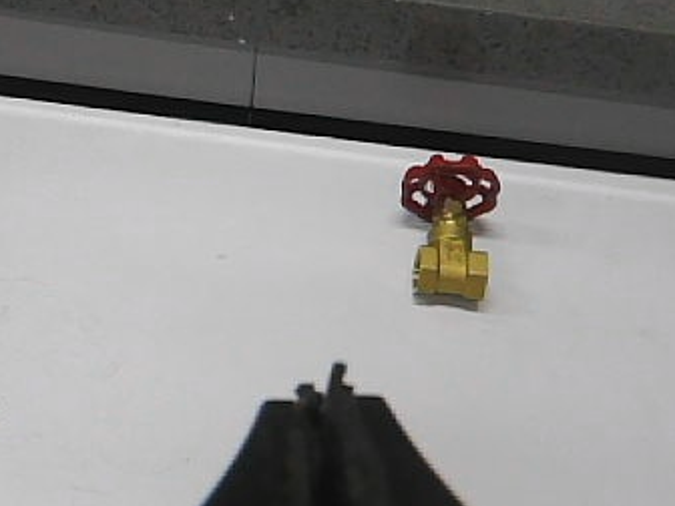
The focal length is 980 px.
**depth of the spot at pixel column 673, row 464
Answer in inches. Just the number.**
17.1

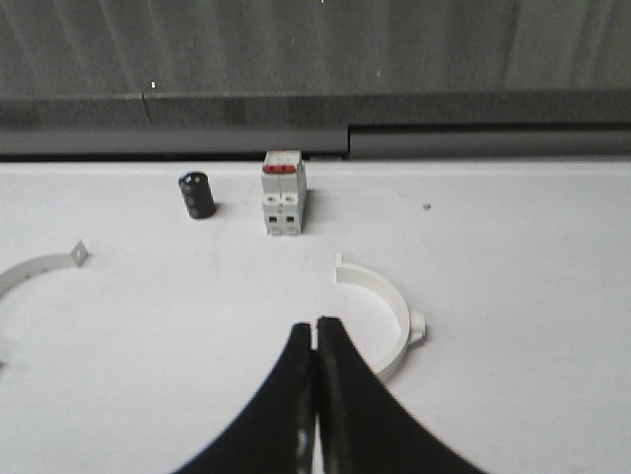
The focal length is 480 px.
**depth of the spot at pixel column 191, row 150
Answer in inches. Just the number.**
23.8

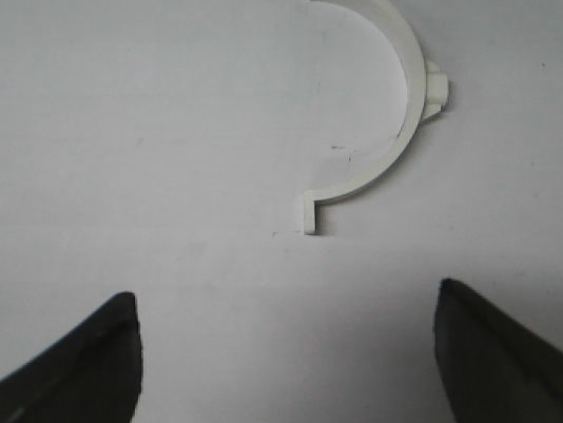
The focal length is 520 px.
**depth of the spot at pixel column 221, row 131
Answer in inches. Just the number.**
11.2

